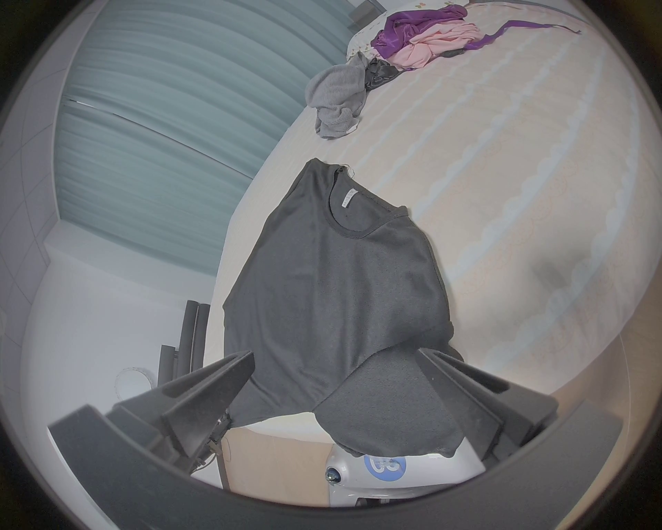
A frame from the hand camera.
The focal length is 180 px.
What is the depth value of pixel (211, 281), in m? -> approx. 2.315 meters
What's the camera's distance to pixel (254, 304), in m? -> approx. 0.397 meters
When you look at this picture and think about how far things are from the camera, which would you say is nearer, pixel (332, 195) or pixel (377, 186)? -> pixel (377, 186)
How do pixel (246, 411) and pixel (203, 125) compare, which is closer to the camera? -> pixel (246, 411)
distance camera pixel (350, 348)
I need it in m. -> approx. 0.176 meters
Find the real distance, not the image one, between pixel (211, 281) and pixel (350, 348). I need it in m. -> approx. 2.772 meters
